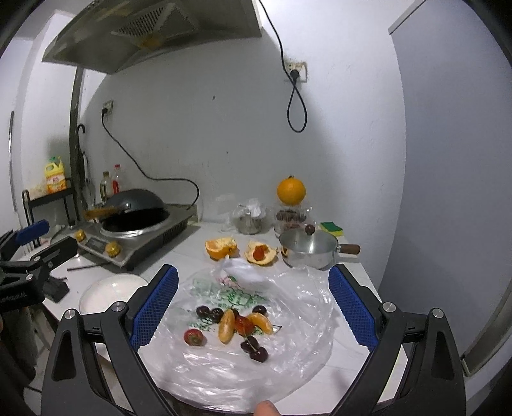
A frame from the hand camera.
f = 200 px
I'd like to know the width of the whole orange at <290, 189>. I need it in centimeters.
I'd say 9.1 cm.
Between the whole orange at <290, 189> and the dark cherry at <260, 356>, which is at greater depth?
It would be the whole orange.
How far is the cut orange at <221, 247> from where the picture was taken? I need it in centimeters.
Looks like 52.3 cm.
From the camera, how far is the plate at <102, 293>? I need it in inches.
Around 13.1 in.
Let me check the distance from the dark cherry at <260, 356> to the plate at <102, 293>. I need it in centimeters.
About 38.2 cm apart.
